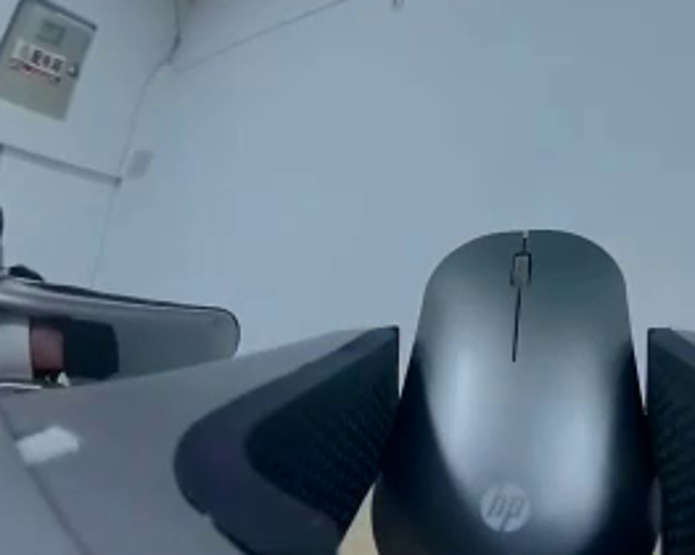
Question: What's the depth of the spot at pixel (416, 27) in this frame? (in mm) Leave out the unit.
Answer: 1116

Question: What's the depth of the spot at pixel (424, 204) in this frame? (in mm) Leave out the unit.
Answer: 1078

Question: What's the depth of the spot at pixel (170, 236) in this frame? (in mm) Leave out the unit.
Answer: 2108

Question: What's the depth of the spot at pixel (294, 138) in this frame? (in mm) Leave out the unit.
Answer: 1471

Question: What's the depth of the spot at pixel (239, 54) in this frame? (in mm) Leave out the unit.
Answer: 1819

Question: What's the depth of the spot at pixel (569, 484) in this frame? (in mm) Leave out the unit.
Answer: 75

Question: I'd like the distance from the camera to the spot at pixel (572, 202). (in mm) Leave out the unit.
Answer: 796

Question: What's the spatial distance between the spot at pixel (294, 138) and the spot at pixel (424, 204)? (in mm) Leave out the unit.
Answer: 638

